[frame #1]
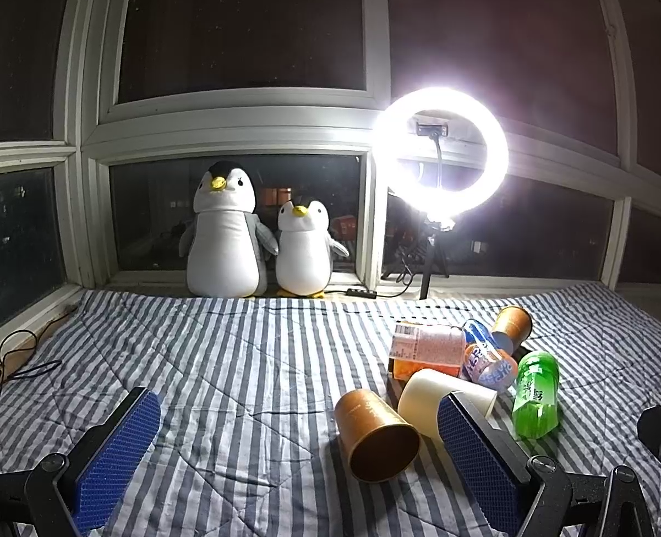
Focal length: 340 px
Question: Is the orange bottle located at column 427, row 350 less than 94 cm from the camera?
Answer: yes

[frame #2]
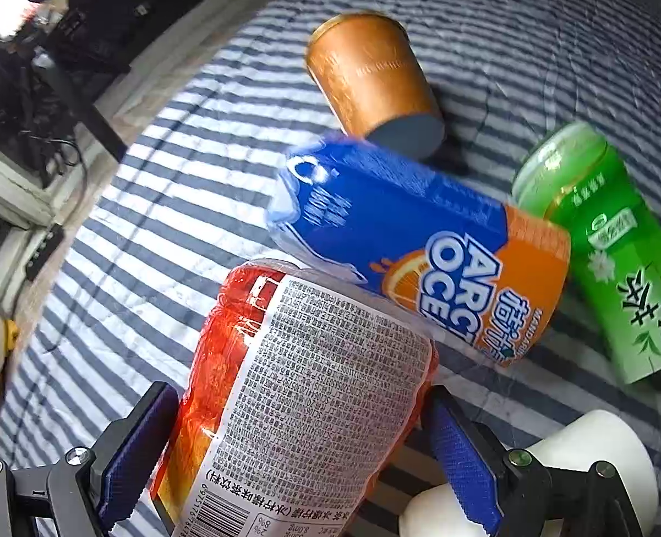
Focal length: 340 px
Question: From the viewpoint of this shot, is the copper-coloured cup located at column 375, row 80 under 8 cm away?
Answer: no

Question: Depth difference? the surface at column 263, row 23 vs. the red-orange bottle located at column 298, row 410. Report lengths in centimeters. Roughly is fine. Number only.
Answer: 21

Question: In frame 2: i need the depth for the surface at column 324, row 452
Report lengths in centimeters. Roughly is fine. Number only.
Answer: 8

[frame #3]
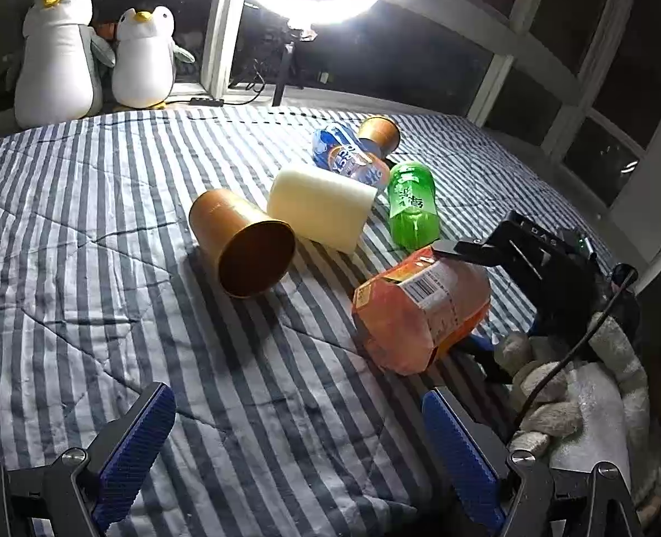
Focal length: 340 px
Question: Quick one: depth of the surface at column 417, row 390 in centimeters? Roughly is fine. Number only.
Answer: 26

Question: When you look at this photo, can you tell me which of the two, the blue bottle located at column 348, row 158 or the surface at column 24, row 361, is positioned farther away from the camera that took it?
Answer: blue bottle located at column 348, row 158

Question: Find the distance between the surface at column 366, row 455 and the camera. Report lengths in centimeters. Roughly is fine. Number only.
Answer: 21

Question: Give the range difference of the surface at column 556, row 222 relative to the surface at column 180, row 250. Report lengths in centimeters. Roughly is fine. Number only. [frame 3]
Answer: 33

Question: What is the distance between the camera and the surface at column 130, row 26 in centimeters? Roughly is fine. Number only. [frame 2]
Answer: 30

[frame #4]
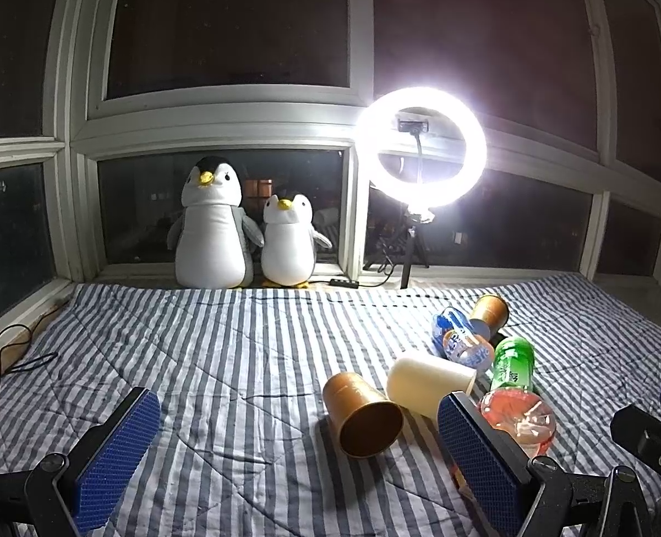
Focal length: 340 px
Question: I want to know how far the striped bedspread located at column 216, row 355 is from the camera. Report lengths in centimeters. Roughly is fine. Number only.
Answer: 47

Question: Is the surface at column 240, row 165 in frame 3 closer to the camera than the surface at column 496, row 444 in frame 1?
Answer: no

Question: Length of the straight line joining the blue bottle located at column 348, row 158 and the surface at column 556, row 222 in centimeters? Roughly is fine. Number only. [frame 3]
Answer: 53

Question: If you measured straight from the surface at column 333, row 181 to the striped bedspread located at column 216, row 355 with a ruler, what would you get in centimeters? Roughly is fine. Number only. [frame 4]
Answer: 51

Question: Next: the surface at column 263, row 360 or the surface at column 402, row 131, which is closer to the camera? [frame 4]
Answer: surface at column 263, row 360

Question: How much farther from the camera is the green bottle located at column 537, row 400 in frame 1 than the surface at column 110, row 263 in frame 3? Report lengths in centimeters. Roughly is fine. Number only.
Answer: 6

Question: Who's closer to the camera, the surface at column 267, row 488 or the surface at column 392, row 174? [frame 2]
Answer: surface at column 267, row 488

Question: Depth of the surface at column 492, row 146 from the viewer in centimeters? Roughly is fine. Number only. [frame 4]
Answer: 77

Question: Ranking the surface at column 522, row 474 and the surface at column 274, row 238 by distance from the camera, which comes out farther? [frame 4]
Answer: surface at column 274, row 238

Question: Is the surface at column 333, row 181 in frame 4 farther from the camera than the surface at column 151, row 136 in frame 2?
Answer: yes

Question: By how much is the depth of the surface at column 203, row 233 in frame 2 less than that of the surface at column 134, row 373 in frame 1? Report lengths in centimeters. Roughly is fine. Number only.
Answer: 20

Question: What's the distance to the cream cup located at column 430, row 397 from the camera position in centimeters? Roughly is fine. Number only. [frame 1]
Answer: 33

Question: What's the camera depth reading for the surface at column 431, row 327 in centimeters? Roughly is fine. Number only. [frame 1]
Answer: 43

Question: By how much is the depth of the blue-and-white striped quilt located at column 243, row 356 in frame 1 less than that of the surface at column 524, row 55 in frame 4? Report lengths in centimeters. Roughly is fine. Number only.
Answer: 25

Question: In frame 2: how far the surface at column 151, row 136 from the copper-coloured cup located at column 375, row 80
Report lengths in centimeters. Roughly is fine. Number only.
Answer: 20

